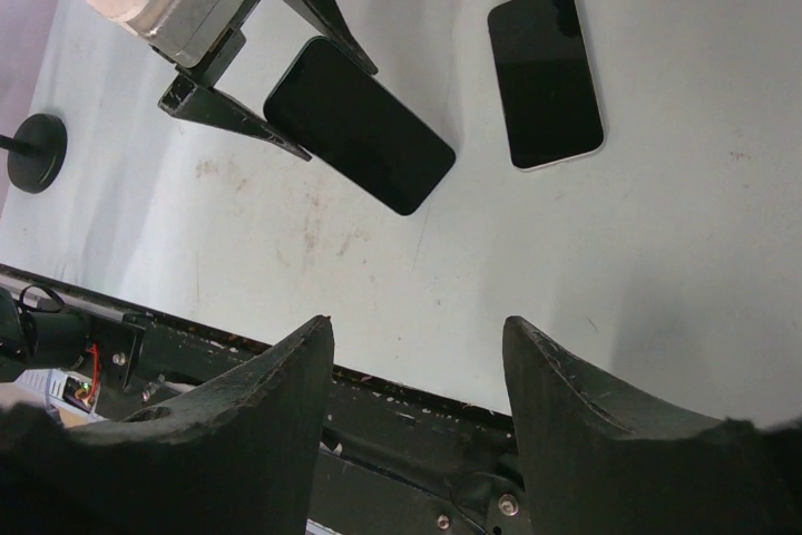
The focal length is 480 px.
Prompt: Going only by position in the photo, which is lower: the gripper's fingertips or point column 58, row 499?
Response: Point column 58, row 499

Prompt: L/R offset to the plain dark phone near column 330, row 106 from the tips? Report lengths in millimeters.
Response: 62 mm to the left

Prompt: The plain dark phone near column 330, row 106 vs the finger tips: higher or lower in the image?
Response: Higher

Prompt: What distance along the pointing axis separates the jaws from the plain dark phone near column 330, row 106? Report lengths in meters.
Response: Around 0.223 m

